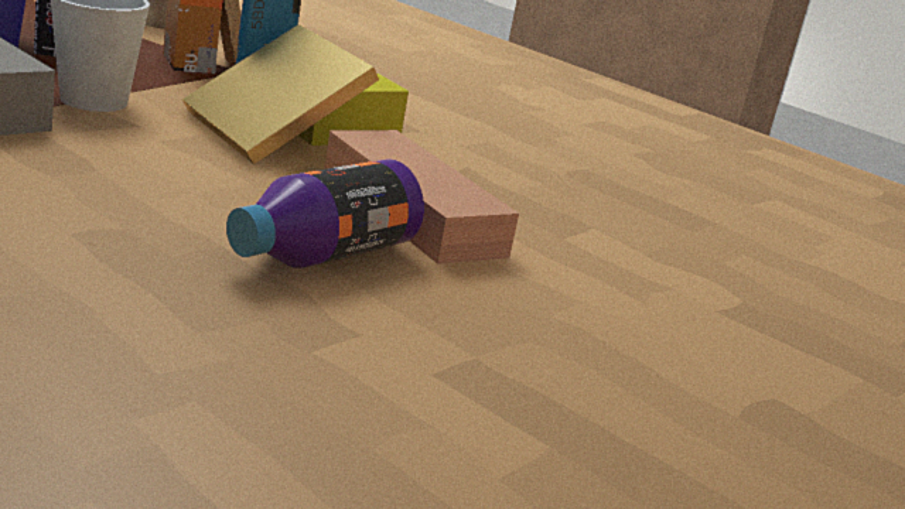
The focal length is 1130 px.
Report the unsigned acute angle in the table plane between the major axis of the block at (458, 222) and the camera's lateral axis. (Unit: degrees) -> 58
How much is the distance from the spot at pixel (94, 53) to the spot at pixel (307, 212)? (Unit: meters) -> 0.318
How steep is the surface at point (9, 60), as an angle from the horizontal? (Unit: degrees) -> 0
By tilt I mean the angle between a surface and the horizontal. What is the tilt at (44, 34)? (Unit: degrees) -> 90
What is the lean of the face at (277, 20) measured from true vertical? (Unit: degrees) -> 0
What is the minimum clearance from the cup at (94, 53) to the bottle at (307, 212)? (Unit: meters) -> 0.259
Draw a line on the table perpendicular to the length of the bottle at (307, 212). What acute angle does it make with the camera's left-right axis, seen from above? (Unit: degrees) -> 38
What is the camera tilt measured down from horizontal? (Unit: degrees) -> 22
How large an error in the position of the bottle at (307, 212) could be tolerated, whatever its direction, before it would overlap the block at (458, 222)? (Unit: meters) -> 0.009
